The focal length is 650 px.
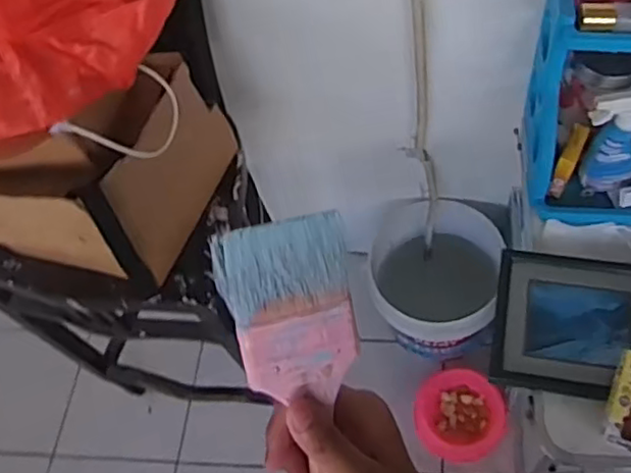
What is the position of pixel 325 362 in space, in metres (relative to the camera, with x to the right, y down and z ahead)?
(0.006, 0.067, 0.356)

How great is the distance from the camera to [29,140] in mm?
779

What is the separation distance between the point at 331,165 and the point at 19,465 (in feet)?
3.605

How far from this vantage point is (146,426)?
167.8cm

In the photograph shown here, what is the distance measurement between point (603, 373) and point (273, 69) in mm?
763

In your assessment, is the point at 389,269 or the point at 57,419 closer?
the point at 389,269

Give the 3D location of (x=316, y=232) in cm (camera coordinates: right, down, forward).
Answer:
(0.1, -0.2, 33.6)

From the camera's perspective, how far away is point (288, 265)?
33.6 cm

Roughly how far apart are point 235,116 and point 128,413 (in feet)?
2.737

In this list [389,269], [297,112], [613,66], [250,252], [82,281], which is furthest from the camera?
[389,269]

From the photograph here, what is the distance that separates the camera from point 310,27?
111.1 cm

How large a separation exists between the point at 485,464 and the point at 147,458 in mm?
813

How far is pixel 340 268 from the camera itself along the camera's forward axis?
34.3 cm

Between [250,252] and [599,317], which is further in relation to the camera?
[599,317]

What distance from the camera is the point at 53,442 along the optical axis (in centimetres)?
173.2

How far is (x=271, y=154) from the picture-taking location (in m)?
1.372

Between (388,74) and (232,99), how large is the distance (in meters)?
0.315

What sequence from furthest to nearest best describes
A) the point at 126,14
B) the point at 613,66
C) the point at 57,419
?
1. the point at 57,419
2. the point at 613,66
3. the point at 126,14

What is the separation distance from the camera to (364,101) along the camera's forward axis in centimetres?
123.4

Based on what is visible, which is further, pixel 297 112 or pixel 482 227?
pixel 482 227

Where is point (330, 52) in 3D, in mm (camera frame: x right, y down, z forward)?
(28, -329, 1152)

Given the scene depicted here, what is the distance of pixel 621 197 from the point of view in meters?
1.007

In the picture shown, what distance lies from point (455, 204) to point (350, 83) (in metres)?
0.415
